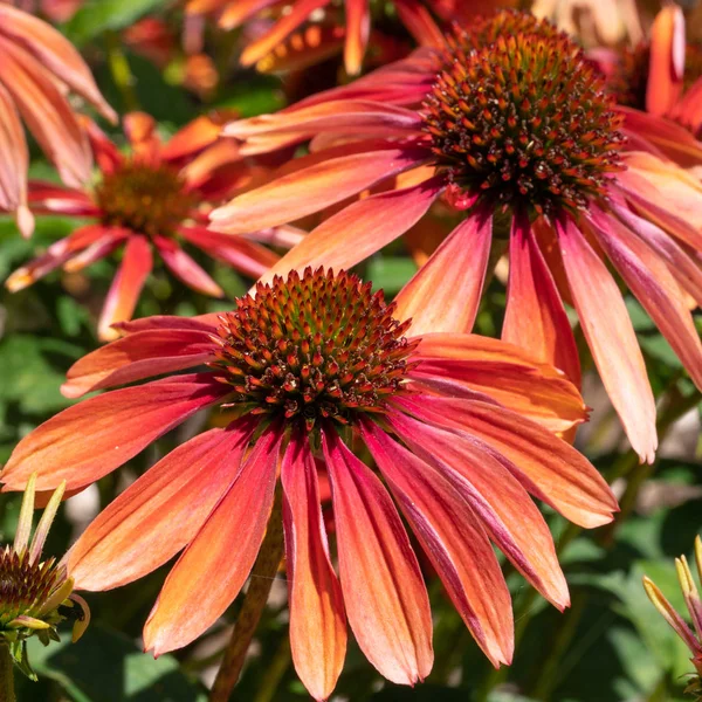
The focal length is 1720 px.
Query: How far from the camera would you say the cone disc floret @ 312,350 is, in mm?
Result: Roughly 269 mm.
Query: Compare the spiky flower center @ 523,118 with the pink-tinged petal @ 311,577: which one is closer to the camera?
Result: It looks like the pink-tinged petal is nearer.
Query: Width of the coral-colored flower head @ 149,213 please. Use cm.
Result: It measures about 5.9 cm.
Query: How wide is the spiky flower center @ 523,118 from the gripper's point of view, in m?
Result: Probably around 0.036 m.
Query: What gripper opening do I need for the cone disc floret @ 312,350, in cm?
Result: Probably around 3.1 cm.
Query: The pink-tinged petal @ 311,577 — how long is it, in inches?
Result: I'd say 1.5 in.
